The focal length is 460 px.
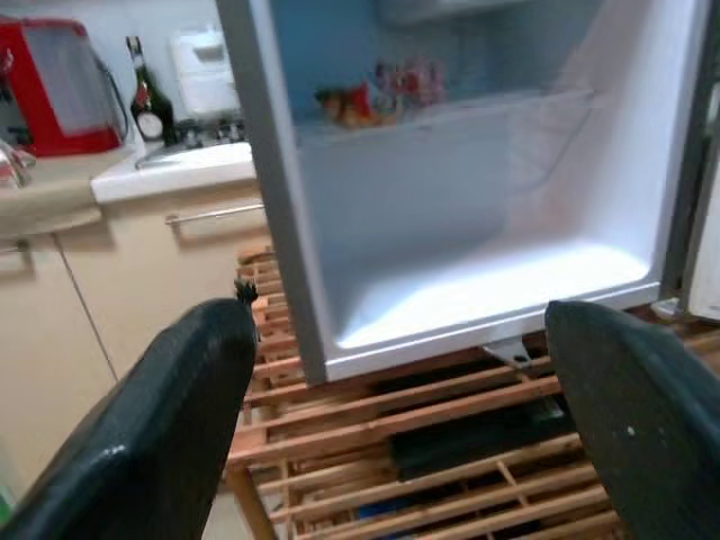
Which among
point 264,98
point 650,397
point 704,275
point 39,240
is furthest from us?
point 39,240

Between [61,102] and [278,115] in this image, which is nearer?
[278,115]

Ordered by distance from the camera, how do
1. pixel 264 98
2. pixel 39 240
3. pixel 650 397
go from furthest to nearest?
1. pixel 39 240
2. pixel 264 98
3. pixel 650 397

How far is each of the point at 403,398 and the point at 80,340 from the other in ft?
2.31

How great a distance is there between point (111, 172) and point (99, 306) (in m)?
0.25

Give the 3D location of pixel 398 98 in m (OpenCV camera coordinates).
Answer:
(0.038, -0.183, 0.487)

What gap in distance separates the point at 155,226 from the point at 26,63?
484 mm

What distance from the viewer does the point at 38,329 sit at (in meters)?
0.84

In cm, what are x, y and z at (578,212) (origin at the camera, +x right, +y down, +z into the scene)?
(27.4, -7.4, 57.9)

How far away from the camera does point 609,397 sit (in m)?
0.08

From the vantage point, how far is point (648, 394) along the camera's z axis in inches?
2.65

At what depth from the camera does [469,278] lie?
0.54m

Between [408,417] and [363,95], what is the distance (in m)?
0.32

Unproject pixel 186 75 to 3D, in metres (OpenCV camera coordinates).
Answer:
(-0.380, -0.418, 0.982)

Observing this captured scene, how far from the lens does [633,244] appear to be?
503 mm

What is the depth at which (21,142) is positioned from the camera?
3.321 ft

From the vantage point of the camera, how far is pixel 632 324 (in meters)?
0.08

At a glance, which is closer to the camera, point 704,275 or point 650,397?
point 650,397

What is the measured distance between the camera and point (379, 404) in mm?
442

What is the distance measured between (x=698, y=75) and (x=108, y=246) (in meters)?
0.85

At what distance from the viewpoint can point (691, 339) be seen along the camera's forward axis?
0.47 m

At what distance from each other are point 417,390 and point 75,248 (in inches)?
26.12
